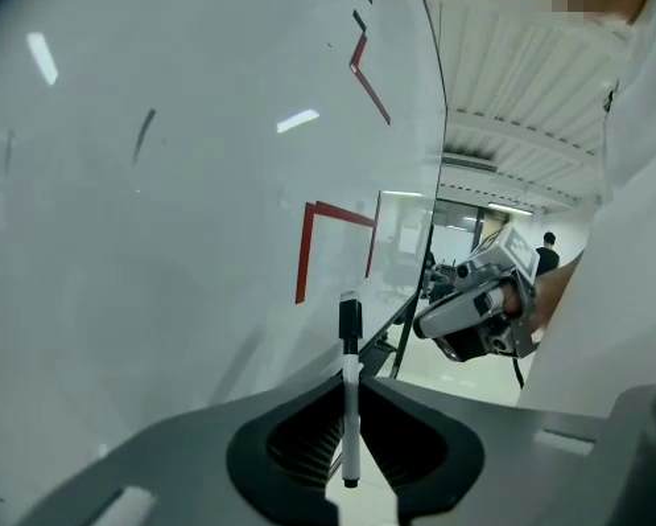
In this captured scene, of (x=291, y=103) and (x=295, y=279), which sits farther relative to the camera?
(x=295, y=279)

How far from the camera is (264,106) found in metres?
0.10

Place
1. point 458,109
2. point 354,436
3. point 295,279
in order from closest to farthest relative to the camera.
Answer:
point 354,436 < point 295,279 < point 458,109

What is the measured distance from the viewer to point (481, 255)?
0.21 m

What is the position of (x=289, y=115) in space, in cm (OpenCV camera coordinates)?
(-2.6, -9.5, 11.4)

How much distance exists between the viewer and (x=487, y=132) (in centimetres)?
181.1

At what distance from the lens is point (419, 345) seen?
196.5 cm

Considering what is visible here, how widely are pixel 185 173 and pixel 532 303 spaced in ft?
1.01

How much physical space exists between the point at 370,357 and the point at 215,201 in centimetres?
33.1

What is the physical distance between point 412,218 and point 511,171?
372.9cm

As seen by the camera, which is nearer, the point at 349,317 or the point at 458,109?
the point at 349,317

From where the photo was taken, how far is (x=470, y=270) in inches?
8.71

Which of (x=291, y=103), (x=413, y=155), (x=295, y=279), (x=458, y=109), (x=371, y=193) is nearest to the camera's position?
(x=291, y=103)

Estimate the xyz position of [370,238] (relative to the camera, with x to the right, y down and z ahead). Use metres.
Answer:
(0.056, -0.033, 0.261)

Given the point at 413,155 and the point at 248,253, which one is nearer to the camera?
the point at 248,253

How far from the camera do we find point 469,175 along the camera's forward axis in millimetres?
2966

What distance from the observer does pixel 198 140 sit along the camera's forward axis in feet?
0.25

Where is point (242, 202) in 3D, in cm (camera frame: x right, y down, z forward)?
(-4.7, -3.3, 10.5)

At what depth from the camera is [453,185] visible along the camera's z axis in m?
3.73

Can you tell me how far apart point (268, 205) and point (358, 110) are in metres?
0.14

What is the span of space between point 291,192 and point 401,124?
0.880ft

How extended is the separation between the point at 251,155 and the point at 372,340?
1.222 ft

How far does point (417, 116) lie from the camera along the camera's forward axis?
0.34 meters
